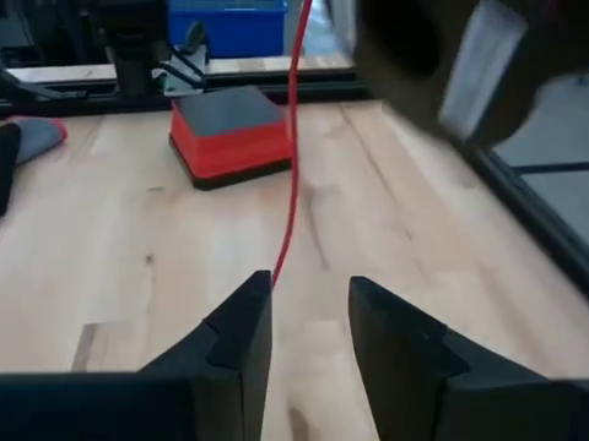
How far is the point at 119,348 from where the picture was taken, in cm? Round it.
~25 centimetres
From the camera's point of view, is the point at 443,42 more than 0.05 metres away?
yes
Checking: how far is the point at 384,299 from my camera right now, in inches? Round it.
~4 inches
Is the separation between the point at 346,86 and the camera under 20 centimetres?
no
